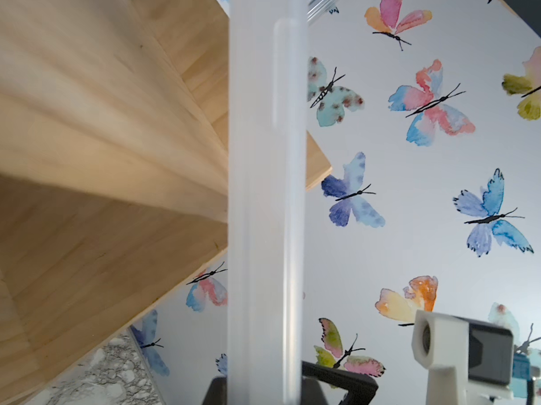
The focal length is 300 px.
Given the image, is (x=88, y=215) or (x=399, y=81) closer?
(x=88, y=215)

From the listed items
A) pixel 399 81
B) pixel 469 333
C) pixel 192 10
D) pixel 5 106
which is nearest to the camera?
pixel 5 106

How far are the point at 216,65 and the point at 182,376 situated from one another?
62.1 centimetres

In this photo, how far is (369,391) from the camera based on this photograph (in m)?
0.23

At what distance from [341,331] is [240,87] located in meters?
0.59

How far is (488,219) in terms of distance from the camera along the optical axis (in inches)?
21.58

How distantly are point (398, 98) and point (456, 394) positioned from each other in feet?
1.81

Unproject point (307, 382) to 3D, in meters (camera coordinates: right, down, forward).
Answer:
(0.011, 0.050, 0.085)

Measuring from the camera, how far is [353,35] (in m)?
0.65

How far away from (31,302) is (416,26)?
73.5cm

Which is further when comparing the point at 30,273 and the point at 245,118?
the point at 30,273

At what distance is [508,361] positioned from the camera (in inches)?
6.14

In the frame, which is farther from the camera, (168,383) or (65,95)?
(168,383)

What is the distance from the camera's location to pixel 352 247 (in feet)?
1.96

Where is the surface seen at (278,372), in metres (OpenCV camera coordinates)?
(0.002, 0.038, 0.069)

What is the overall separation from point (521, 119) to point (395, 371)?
0.48 m

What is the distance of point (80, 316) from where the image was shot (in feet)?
0.74

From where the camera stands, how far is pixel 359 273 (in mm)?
588

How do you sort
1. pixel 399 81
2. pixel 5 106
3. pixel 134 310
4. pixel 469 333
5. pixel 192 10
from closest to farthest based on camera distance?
pixel 5 106, pixel 469 333, pixel 134 310, pixel 192 10, pixel 399 81

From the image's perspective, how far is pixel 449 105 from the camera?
0.59 metres

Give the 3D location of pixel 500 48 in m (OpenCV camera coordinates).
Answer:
(0.417, -0.261, 0.579)

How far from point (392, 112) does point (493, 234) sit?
0.28 metres

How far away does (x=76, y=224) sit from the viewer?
236 mm
